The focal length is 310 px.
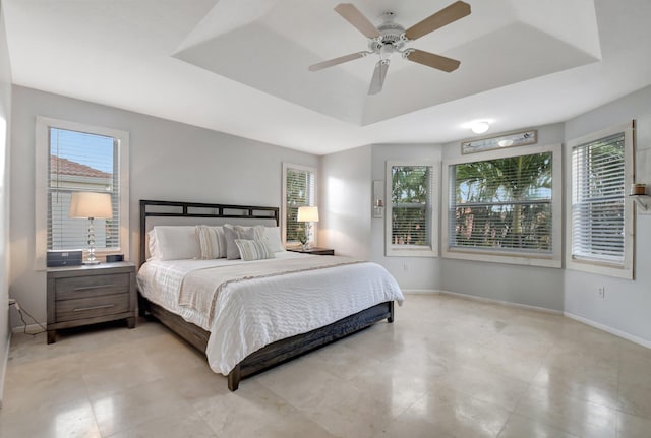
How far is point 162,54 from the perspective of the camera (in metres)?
2.46

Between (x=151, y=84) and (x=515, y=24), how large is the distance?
335cm

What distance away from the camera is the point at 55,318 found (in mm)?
2836

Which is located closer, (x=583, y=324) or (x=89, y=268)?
(x=89, y=268)

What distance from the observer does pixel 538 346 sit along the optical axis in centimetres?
294

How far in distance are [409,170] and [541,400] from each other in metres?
3.75

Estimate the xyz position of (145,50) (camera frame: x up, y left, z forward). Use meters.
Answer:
(1.33, 1.41, 2.41)

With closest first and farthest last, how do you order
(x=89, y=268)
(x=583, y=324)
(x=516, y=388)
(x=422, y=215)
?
(x=516, y=388) < (x=89, y=268) < (x=583, y=324) < (x=422, y=215)

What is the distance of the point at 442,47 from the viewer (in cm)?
292

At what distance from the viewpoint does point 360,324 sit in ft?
10.5

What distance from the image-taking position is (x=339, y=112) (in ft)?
12.4

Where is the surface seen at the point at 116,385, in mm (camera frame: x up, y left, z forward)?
(-1179, 1477, 2168)

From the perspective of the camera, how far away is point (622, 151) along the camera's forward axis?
10.8 feet

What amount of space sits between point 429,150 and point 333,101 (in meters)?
2.20

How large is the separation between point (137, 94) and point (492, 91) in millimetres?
3609

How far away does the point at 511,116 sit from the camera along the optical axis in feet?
12.2

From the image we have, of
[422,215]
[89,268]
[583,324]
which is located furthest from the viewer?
[422,215]

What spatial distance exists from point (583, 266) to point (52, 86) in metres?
6.16

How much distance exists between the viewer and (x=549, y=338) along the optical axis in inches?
123

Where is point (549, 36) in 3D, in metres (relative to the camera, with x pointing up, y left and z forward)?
(1.50, -1.84, 2.52)

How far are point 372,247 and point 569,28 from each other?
3.55 meters

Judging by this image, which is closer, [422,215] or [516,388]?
[516,388]

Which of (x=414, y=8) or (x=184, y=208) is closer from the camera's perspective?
(x=414, y=8)
